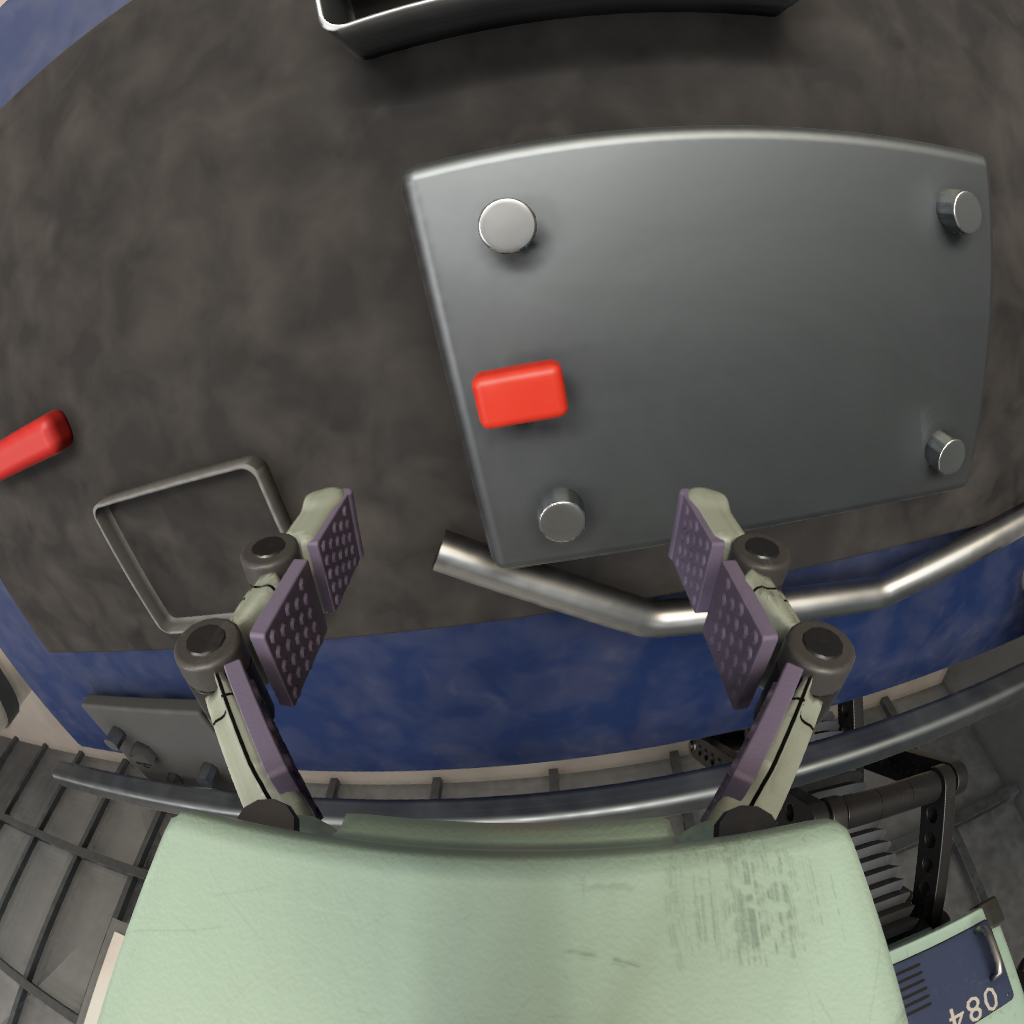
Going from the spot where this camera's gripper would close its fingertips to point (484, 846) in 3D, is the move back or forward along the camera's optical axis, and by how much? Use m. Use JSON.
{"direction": "back", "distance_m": 0.092}

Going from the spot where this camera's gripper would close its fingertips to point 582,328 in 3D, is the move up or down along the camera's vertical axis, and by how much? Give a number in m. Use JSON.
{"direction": "up", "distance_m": 0.083}

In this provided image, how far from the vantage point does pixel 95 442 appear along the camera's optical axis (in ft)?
0.923

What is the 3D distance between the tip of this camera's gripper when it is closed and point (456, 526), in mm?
172

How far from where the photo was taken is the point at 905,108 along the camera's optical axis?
0.169m

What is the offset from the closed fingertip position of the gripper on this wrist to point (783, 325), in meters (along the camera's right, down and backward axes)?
(0.120, -0.089, -0.062)

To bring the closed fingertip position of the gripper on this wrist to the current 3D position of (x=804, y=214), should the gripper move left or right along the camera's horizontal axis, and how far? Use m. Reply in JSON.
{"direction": "right", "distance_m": 0.125}

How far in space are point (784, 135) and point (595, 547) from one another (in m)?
0.215

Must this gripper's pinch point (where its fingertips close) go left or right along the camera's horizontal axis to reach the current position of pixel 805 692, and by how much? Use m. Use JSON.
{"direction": "right", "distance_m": 0.049}

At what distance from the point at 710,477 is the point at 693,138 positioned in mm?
155

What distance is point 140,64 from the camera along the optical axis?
163 mm

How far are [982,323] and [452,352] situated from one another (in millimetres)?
281

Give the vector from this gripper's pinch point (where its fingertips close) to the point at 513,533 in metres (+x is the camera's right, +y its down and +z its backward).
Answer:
(0.000, 0.004, -0.118)

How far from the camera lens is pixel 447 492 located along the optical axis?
0.974 ft

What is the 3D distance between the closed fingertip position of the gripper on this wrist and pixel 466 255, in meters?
0.123

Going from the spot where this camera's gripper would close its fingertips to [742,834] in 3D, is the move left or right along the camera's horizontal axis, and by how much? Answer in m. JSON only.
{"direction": "right", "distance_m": 0.024}

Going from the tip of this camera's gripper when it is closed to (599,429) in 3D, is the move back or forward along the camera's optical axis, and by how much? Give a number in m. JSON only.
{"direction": "forward", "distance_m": 0.090}

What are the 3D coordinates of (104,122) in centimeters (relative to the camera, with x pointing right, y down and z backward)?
(-23.7, -22.6, -17.8)

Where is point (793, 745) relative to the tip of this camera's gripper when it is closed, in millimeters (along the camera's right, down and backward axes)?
(46, 32, 67)

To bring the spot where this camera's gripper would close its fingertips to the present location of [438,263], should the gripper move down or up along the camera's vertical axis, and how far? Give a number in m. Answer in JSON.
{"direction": "up", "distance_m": 0.107}
